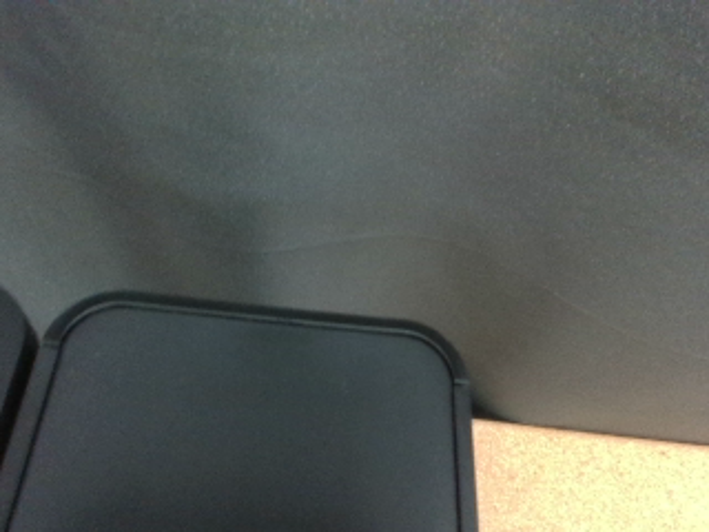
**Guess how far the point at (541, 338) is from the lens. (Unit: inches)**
15.9 in

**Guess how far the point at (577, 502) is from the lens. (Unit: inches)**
19.8 in

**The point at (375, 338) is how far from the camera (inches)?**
7.9 in

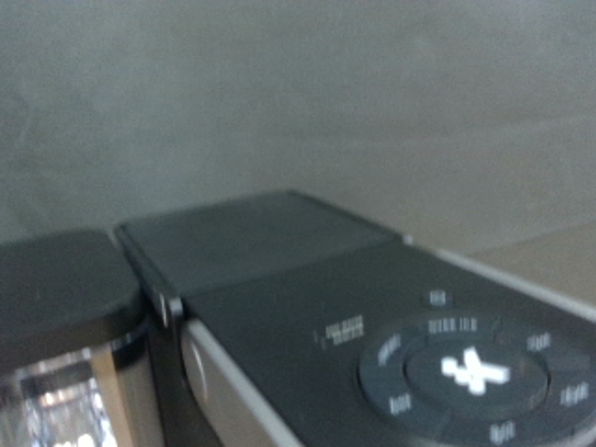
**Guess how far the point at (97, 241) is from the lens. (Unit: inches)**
11.9 in

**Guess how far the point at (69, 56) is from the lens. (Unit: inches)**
15.2 in

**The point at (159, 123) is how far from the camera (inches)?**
16.7 in

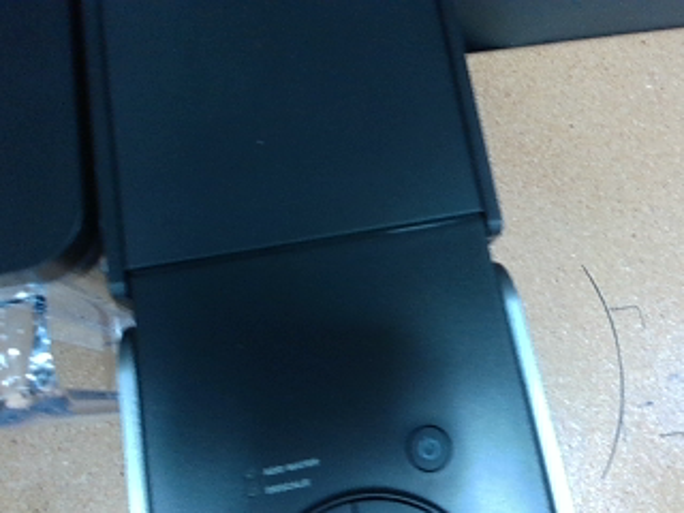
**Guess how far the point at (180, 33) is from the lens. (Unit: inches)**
8.3 in

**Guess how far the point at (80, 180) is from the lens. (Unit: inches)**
7.8 in

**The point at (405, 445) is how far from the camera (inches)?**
7.3 in

